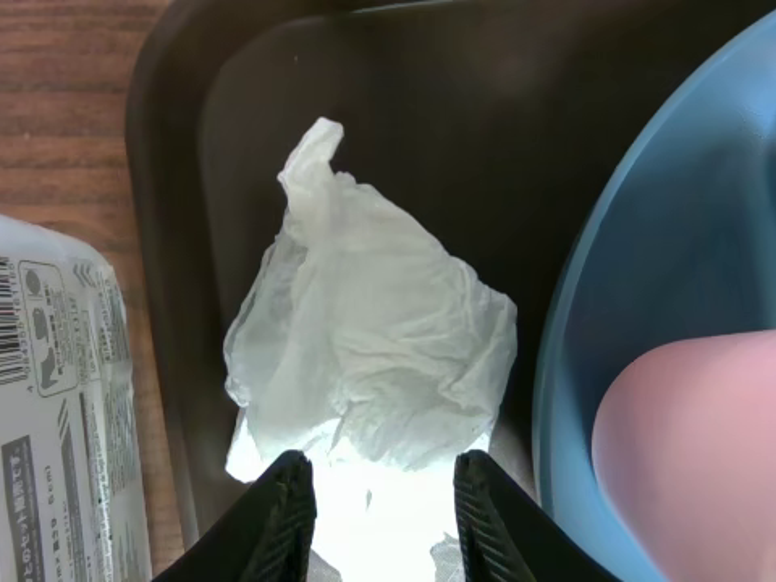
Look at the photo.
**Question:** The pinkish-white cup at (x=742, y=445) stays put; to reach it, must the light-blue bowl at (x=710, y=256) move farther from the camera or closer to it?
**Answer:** closer

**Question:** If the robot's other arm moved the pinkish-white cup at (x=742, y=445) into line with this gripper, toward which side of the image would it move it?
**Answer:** left

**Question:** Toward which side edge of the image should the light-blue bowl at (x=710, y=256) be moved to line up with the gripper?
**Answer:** left

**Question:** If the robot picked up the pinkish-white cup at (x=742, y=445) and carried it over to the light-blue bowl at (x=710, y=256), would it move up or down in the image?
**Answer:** up

